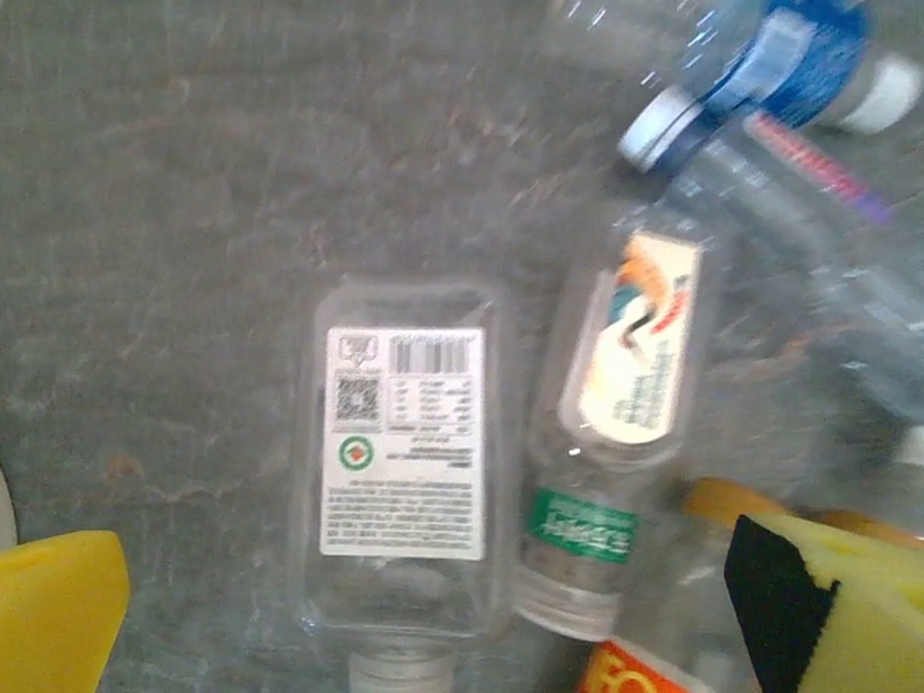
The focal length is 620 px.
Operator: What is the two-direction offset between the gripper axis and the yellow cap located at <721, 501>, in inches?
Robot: right by 4.4; down by 3.6
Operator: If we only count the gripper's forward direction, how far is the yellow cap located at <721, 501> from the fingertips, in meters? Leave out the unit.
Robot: 0.111
